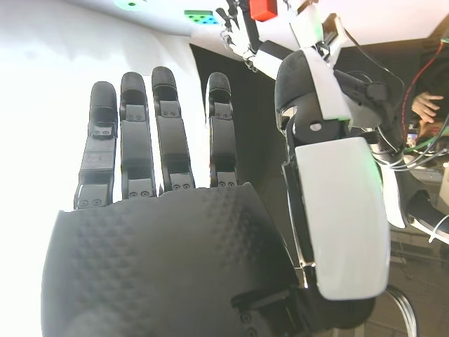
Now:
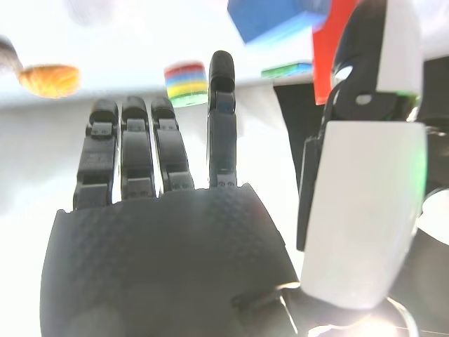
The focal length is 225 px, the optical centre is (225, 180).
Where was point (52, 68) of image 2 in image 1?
out of view
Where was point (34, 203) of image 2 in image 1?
out of view
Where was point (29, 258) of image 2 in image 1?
out of view
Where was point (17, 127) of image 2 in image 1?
out of view
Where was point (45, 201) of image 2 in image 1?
out of view
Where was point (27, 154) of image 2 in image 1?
out of view
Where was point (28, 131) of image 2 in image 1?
out of view
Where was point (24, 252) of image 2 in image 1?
out of view
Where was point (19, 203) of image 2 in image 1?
out of view
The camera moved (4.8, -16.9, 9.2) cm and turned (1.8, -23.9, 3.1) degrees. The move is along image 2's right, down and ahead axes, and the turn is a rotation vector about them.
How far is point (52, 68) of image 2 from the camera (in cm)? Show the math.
Same point in image 1: out of view, so can't triangulate
Depth by eye ≈ 19.7 cm
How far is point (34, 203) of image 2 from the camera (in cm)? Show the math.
Same point in image 1: out of view, so can't triangulate
Depth by eye ≈ 31.9 cm
